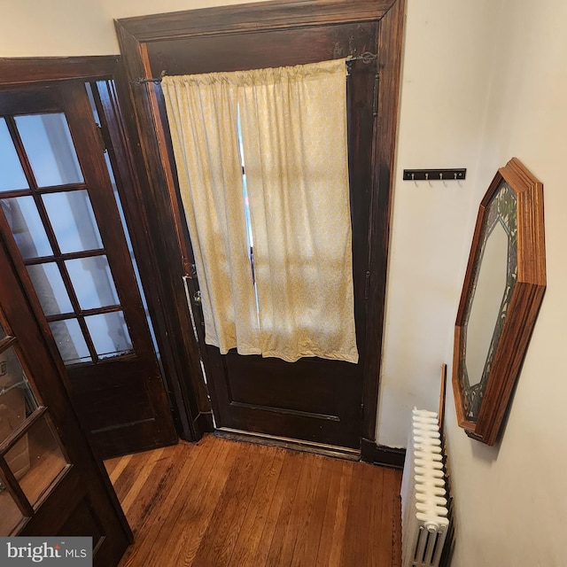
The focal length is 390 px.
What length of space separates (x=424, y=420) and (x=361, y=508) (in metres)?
0.71

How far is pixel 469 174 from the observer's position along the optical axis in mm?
1461

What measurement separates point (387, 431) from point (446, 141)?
150 centimetres

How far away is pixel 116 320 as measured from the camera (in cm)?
206

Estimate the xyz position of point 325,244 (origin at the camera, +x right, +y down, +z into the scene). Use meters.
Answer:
(0.18, -0.17, 1.67)

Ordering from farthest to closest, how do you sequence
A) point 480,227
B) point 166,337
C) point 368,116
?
1. point 166,337
2. point 368,116
3. point 480,227

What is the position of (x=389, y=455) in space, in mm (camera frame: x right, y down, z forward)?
(596, 970, 2176)

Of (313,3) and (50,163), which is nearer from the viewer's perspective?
(313,3)

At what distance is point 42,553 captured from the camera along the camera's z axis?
1338 mm

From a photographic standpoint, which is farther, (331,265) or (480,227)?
(331,265)

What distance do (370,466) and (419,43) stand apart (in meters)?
2.08

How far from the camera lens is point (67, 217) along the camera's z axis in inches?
70.8

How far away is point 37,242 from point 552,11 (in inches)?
78.5

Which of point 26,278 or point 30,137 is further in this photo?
point 30,137

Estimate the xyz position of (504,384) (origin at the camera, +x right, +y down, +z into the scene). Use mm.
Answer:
(477, 219, 834)

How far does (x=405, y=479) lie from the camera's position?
182 centimetres

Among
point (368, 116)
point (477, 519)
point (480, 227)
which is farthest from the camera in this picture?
point (368, 116)

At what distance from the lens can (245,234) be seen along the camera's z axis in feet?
5.76

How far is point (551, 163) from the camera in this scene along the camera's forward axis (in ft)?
2.47

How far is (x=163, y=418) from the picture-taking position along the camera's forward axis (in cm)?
233

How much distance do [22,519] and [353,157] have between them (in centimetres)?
175

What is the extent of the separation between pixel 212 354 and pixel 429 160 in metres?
1.49

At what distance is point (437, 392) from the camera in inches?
75.2
